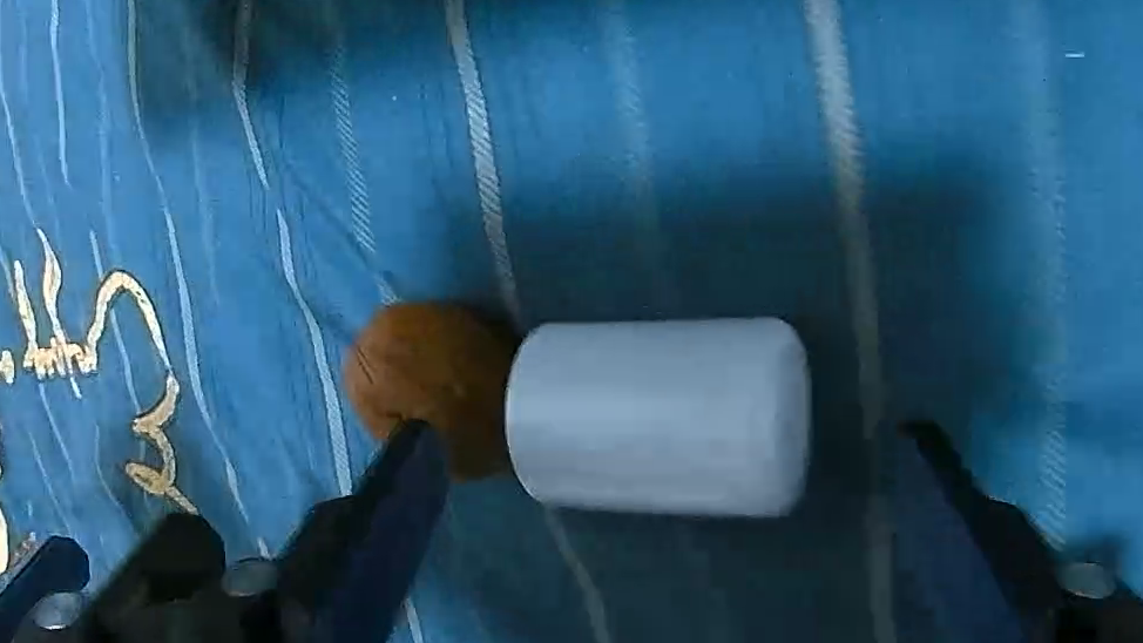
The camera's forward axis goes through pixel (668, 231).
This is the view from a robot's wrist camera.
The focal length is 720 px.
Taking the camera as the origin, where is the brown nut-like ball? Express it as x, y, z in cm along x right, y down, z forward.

[-4.1, 2.2, 12.3]

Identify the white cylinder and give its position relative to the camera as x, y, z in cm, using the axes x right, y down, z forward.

[-0.6, 2.6, 10.3]

